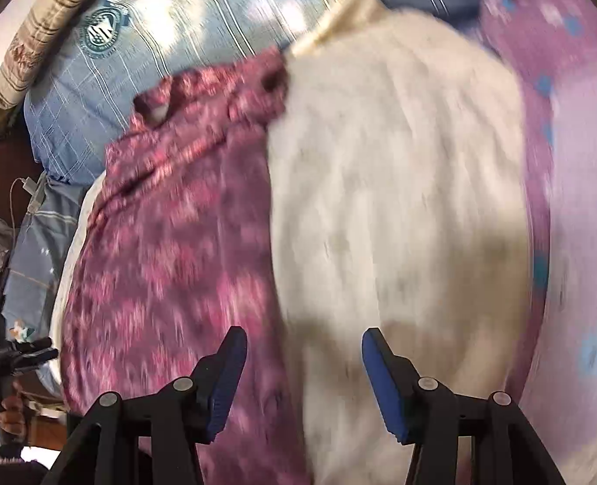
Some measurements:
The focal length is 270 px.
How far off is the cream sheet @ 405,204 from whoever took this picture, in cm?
14.6 centimetres
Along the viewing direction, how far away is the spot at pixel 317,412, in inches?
5.0 inches
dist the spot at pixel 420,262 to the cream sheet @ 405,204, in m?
0.036 metres
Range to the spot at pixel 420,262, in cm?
13.1 centimetres
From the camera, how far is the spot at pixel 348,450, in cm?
11.2 centimetres
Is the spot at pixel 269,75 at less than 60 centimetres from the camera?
Yes
